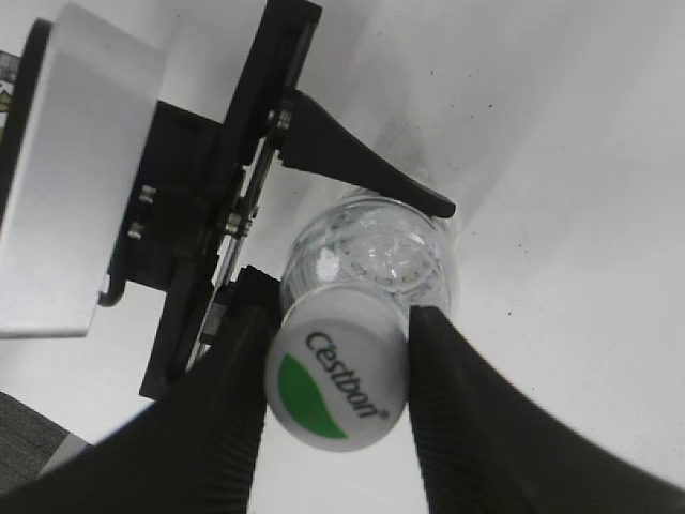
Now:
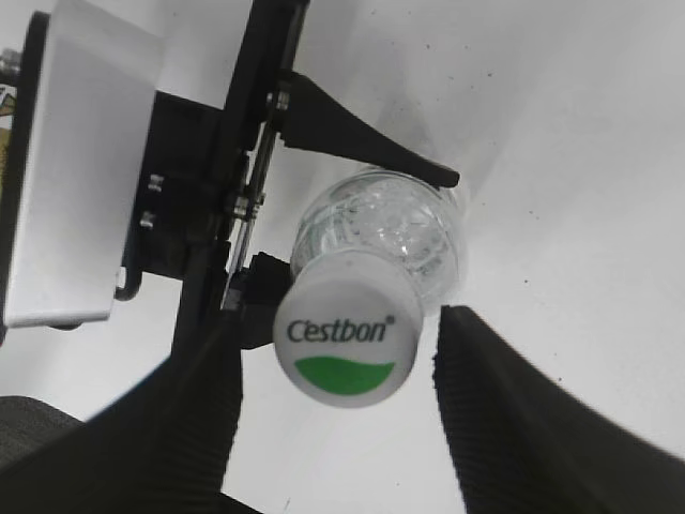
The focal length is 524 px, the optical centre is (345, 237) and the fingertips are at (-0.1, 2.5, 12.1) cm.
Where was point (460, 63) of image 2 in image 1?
[463, 92]
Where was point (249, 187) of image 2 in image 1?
[243, 203]
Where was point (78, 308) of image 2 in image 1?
[57, 324]
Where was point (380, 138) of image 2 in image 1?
[379, 165]
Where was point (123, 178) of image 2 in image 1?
[113, 192]
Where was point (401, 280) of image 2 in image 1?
[390, 316]
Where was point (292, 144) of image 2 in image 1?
[290, 164]
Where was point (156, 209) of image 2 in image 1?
[146, 221]
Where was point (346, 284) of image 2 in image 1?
[336, 322]
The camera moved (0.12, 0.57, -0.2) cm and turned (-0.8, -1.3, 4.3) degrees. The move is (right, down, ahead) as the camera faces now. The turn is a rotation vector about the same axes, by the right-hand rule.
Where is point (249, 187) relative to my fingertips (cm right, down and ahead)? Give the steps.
Match in image 1: (243, 203)
Lens distortion: small
With the camera's turn undone = (243, 203) rotated by (0.8, 1.3, -4.3) degrees = (253, 203)
Disparity in y = 203 - 187 = 16 px
Pixels from centre = 203 - 237 = -34 px
Depth = (focal length * move down - pixels from centre * move ahead) / disparity = (524 * 0.57 - (-34) * (-0.2)) / 16 = (298.68 - 6.8) / 16 = 291.88 / 16 = 18.2 cm
Right of the camera = (x - centre x) * depth / focal length = (249 - 345) * 18.2 / 524 = -3.3 cm
Down from the camera = (y - centre y) * depth / focal length = (187 - 237) * 18.2 / 524 = -1.7 cm
Offset = (right, down, depth) - fingertips = (-3.3, -1.7, 18.2) - (-0.1, 2.5, 12.1) = (-3.2, -4.2, 6.1) cm
Between the fingers? no
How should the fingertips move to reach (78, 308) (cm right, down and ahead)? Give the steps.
Match in image 1: (57, 324)
Lens distortion: small
With the camera's turn undone = (57, 324) rotated by (0.8, 1.3, -4.3) degrees = (80, 336)
Disparity in y = 336 - 308 = 28 px
Pixels from centre = 336 - 237 = 99 px
Depth = (focal length * move down - pixels from centre * move ahead) / disparity = (524 * 0.57 - 99 * (-0.2)) / 28 = (298.68 - (-19.8)) / 28 = 318.48 / 28 = 11.4 cm
Right of the camera = (x - centre x) * depth / focal length = (78 - 345) * 11.4 / 524 = -5.8 cm
Down from the camera = (y - centre y) * depth / focal length = (308 - 237) * 11.4 / 524 = 1.5 cm
Offset = (right, down, depth) - fingertips = (-5.8, 1.5, 11.4) - (-0.1, 2.5, 12.1) = (-5.7, -1.0, -0.7) cm
Between the fingers? no
